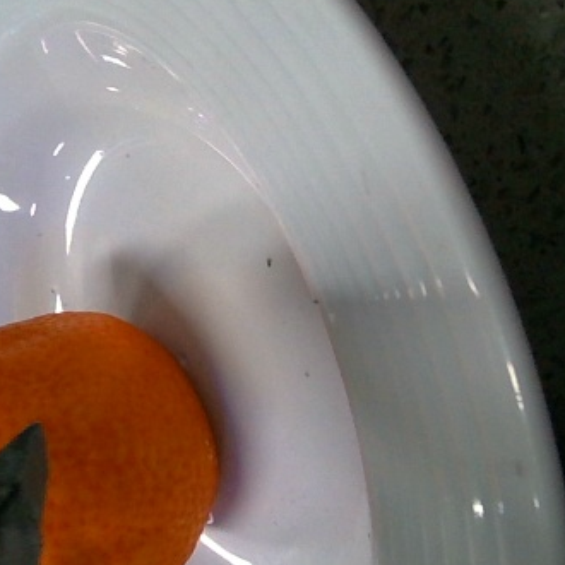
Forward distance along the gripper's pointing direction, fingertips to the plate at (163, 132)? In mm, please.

about 61 mm

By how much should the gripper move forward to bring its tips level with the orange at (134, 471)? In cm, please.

about 2.2 cm

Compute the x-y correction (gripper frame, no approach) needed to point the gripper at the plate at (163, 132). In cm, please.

left 1.6 cm; up 2.7 cm

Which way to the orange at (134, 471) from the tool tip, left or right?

left

